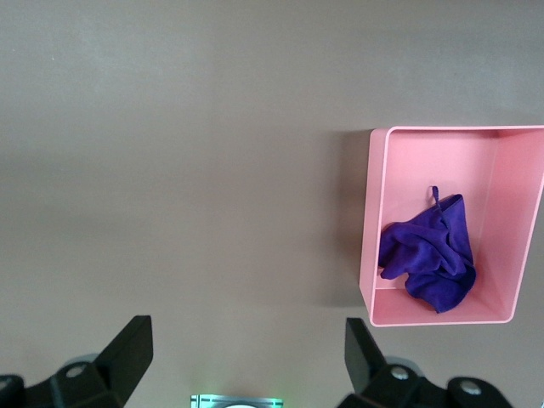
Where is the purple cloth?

The purple cloth is inside the pink bin.

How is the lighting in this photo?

The lighting is soft and fairly even, with a gentle shadow on the grey surface to the left of the bin.

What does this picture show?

A pink bin holding a crumpled purple cloth sits on a plain grey surface, with black gripper fingers and part of a teal-edged object along the bottom edge.

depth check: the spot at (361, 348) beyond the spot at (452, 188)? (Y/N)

N

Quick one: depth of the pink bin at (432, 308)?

58 centimeters

